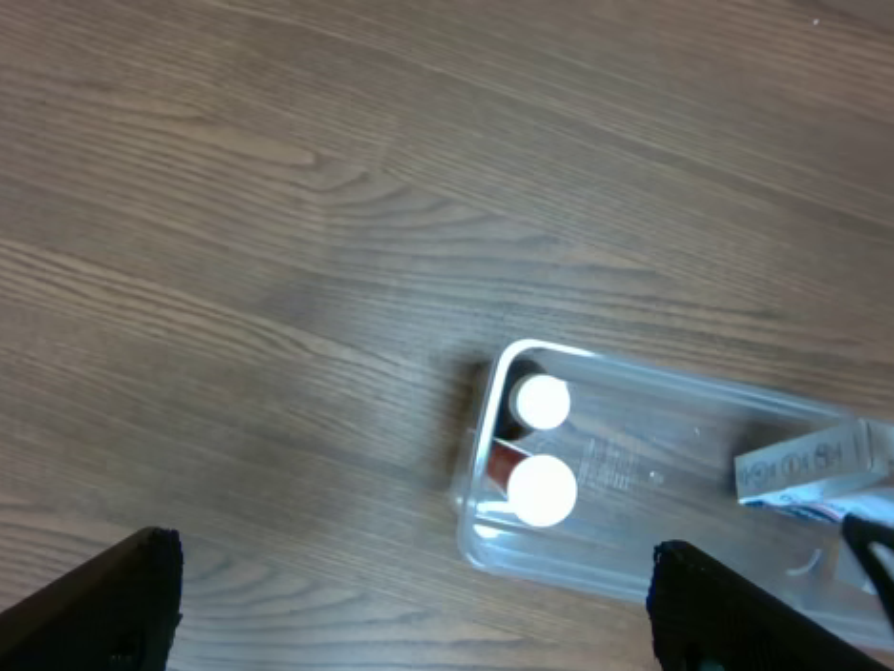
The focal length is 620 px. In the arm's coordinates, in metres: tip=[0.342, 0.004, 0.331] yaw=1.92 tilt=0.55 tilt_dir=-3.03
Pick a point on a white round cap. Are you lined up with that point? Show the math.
White round cap: at (540, 488)
Going straight down, the gripper lands at: (344, 428)
Offset right in the picture ≈ 0.090 m
Offset up in the picture ≈ -0.020 m
Picture right, in the arm's axes = (cos(yaw), sin(yaw)) = (cos(1.92), sin(1.92)) = (-0.342, 0.940)
Picture up, in the arm's axes = (-sin(yaw), cos(yaw)) = (-0.940, -0.342)
Move = offset right · picture right + offset up · picture up = 0.090 · (-0.342, 0.940) + (-0.020) · (-0.940, -0.342) = (-0.012, 0.091) m
Goal = tip + move = (0.342, 0.004) + (-0.012, 0.091) = (0.330, 0.095) m
Distance to move = √((-0.012)² + 0.091²) = 0.092 m
Lined up (within 0.02 m)? 0.092 ≥ 0.02, so no
